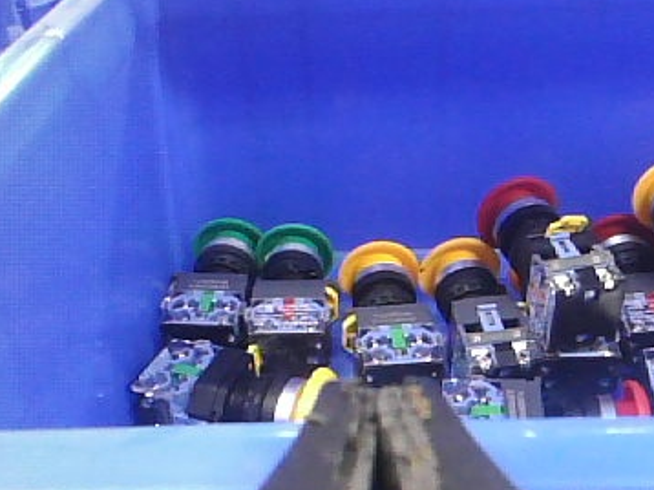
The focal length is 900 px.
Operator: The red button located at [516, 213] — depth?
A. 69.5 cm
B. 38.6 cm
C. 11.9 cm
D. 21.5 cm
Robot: B
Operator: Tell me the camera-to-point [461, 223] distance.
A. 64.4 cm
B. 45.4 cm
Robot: B
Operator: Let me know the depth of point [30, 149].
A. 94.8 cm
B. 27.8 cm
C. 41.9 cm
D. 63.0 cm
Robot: B
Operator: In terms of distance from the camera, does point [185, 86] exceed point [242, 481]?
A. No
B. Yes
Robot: B
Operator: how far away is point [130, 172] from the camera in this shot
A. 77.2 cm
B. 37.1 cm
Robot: B
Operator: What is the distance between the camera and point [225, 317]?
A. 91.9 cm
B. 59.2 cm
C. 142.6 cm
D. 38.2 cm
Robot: D
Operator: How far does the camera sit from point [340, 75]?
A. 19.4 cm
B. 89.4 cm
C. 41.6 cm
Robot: C
